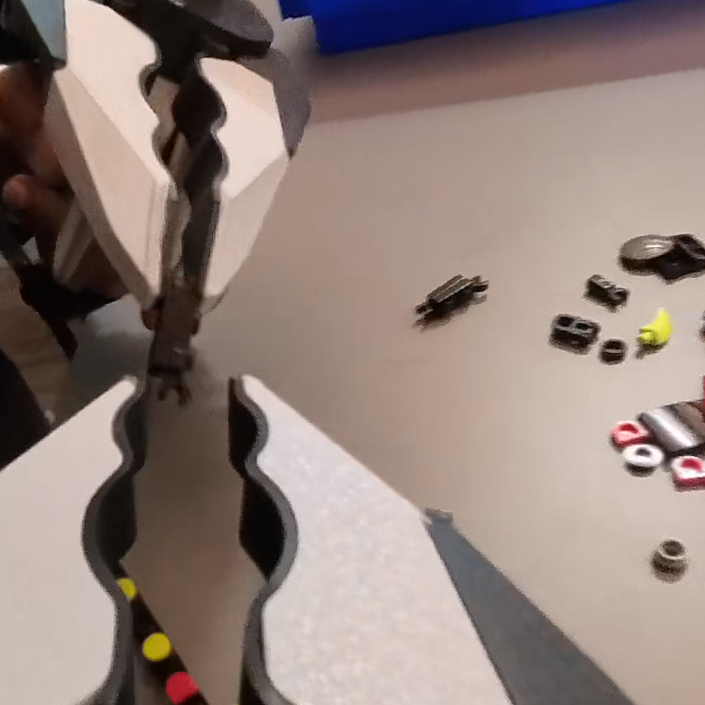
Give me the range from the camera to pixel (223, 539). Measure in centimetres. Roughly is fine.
22 centimetres
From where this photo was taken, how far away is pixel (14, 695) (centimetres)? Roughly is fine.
6 centimetres
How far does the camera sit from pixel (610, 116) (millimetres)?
368 millimetres
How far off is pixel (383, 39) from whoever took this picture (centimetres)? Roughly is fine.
48 centimetres
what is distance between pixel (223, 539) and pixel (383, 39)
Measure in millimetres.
360 millimetres
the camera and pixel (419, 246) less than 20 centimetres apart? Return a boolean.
false
